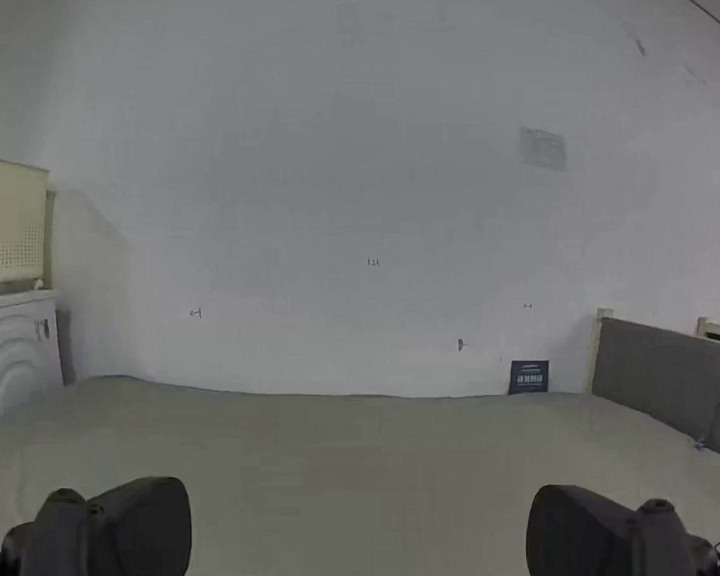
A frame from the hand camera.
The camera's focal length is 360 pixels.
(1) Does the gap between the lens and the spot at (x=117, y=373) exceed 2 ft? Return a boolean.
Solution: True
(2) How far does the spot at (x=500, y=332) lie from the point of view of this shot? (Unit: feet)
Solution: 4 ft
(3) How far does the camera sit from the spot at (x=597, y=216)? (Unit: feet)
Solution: 4 ft
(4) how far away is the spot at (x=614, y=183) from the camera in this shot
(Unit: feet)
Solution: 4 ft
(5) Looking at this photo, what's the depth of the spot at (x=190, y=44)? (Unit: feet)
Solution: 4 ft
